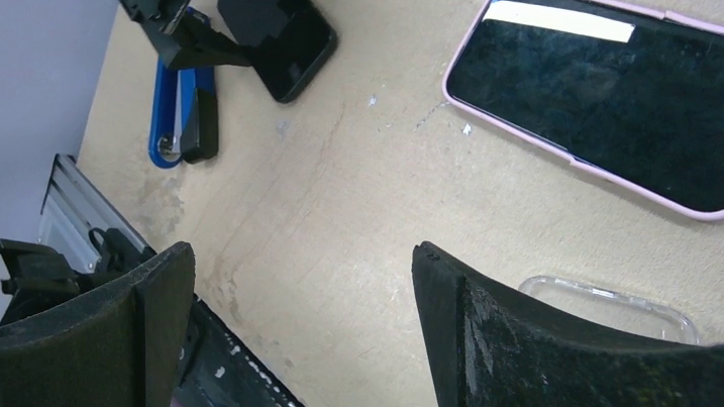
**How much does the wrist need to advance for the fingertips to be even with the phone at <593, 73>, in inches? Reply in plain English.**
The remaining forward travel before the fingers are even with the phone at <593, 73> is 4.0 in.

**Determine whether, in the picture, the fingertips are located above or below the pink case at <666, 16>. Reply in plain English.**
The fingertips appear below the pink case at <666, 16> in the picture.

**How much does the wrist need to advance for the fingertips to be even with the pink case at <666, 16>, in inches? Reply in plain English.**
The remaining forward travel before the fingers are even with the pink case at <666, 16> is 4.3 in.

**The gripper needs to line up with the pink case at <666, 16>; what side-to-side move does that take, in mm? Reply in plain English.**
Measured left/right from the fingertips, the pink case at <666, 16> sits 164 mm to the right.

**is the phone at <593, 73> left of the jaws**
No

